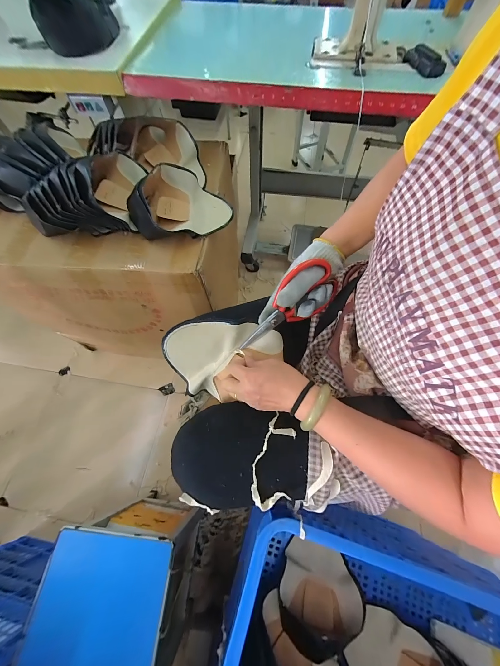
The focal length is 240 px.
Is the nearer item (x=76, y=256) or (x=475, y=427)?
(x=475, y=427)

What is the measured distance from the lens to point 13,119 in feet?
3.562

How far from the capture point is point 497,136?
0.161 meters

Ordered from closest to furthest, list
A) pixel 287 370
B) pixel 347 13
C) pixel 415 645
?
pixel 287 370, pixel 415 645, pixel 347 13

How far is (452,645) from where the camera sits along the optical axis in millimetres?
507

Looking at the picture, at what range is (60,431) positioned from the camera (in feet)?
3.238

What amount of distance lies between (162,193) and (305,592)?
37.43 inches

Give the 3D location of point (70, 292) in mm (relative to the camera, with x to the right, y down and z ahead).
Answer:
(-460, -103, 618)

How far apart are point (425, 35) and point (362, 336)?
980mm

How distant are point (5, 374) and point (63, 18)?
122.7 centimetres

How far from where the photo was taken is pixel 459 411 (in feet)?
0.592

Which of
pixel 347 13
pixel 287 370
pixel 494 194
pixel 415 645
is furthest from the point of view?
pixel 347 13

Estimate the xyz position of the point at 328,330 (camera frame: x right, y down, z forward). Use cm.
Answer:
(12.8, -0.3, 39.5)

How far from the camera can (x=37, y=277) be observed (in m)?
0.557

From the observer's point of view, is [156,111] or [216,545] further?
[156,111]

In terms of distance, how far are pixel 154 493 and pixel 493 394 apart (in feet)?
3.333

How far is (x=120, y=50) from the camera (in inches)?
27.32

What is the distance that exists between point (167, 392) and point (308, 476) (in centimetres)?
81.9

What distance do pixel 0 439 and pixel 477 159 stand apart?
4.929 ft

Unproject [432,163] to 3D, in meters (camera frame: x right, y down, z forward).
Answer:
(0.151, -0.140, 0.199)

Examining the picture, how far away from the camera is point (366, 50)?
0.584 m

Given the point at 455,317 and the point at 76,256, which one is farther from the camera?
the point at 76,256

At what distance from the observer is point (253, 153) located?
1048mm
